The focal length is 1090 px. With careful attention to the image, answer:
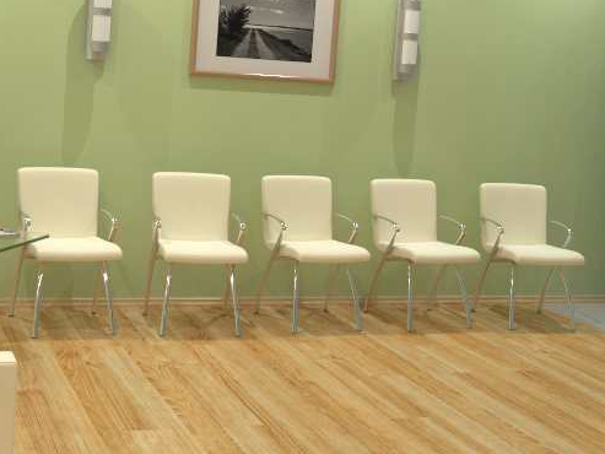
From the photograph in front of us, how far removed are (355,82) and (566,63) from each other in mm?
1648

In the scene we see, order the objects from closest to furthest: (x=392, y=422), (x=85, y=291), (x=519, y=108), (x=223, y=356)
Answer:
(x=392, y=422) → (x=223, y=356) → (x=85, y=291) → (x=519, y=108)

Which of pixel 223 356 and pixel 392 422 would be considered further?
pixel 223 356

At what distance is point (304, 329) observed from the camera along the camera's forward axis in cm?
667

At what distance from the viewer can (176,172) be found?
6.70m

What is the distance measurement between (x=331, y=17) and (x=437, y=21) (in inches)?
30.6

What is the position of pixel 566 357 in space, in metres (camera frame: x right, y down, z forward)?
(1.54, 0.76, 6.53)

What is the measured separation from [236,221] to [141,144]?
0.81 metres

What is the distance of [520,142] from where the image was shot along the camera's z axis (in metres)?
7.76

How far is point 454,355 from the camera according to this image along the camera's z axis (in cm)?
637

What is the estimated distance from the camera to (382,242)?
712 cm

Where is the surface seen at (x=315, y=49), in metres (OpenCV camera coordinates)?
(0.09, -1.16, 7.07)

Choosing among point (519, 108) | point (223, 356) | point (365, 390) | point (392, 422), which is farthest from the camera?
point (519, 108)

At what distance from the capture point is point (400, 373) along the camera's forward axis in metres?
5.90

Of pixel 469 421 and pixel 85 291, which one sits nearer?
pixel 469 421

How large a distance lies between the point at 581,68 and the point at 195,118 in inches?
114

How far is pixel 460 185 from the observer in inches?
301

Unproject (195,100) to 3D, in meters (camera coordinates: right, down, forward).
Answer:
(-0.68, -0.80, 6.83)

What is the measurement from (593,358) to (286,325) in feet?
5.97

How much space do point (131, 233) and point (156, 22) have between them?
133 centimetres

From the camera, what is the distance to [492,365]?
20.4 ft

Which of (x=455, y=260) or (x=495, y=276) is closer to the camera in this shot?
(x=455, y=260)

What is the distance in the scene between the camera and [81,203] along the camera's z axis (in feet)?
21.3
